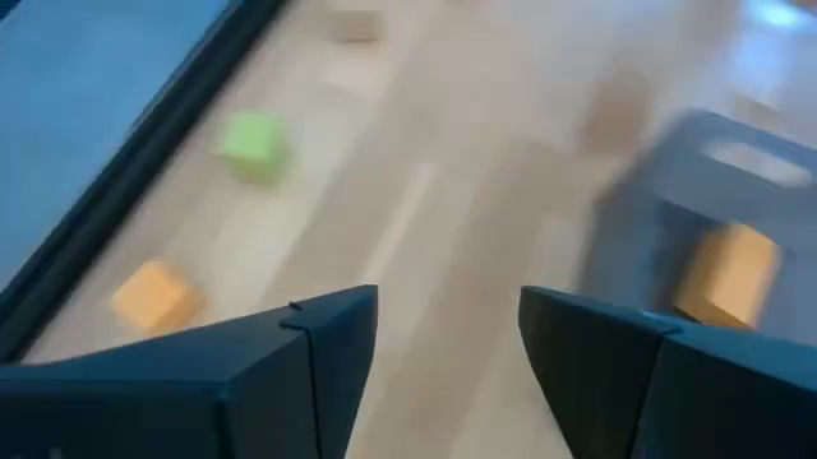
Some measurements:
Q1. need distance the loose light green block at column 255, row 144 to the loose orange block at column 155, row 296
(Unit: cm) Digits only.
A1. 10.5

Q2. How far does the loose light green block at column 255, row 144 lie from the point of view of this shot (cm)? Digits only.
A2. 25.7

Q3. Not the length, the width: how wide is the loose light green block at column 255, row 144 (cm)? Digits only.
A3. 4.6

